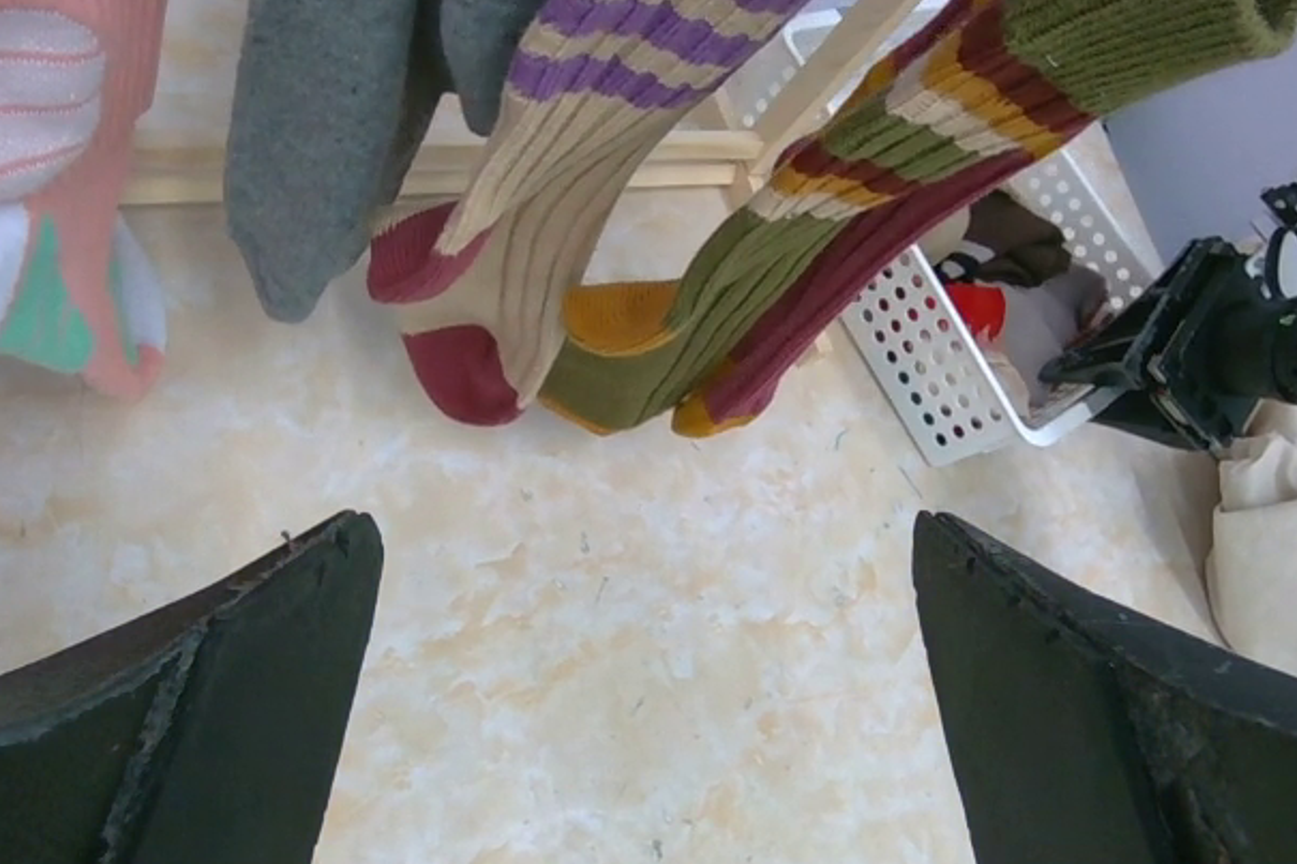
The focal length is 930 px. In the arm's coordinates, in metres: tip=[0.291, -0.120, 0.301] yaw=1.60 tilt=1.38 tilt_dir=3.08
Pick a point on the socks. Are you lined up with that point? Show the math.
Socks: pixel (577, 159)
Where the gripper would land if lowered vertically: (360, 761)
Gap right in the picture: about 0.004 m
Gap up in the picture: about 0.128 m
Picture right, in the arm's axes = (cos(yaw), sin(yaw)) = (cos(1.60), sin(1.60)) = (-0.029, 1.000)
Picture up, in the arm's axes = (-sin(yaw), cos(yaw)) = (-1.000, -0.029)
Move = gap right * picture right + gap up * picture up = 0.004 * (-0.029, 1.000) + 0.128 * (-1.000, -0.029) = (-0.128, 0.000) m
Target = tip + move = (0.291, -0.120) + (-0.128, 0.000) = (0.163, -0.120) m
Length of the move = sqrt((-0.128)^2 + 0.000^2) = 0.128 m
Lined up (within 0.02 m)? 0.128 >= 0.02, so no
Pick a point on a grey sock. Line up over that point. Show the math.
Grey sock: pixel (344, 95)
Where the gripper would land if lowered vertically: (360, 761)
Gap right in the picture: about -0.058 m
Gap up in the picture: about 0.137 m
Picture right, in the arm's axes = (cos(yaw), sin(yaw)) = (cos(1.60), sin(1.60)) = (-0.029, 1.000)
Picture up, in the arm's axes = (-sin(yaw), cos(yaw)) = (-1.000, -0.029)
Move = gap right * picture right + gap up * picture up = -0.058 * (-0.029, 1.000) + 0.137 * (-1.000, -0.029) = (-0.135, -0.062) m
Target = tip + move = (0.291, -0.120) + (-0.135, -0.062) = (0.156, -0.182) m
Length of the move = sqrt((-0.135)^2 + (-0.062)^2) = 0.149 m
Already lined up (within 0.02 m)? 0.149 >= 0.02, so no
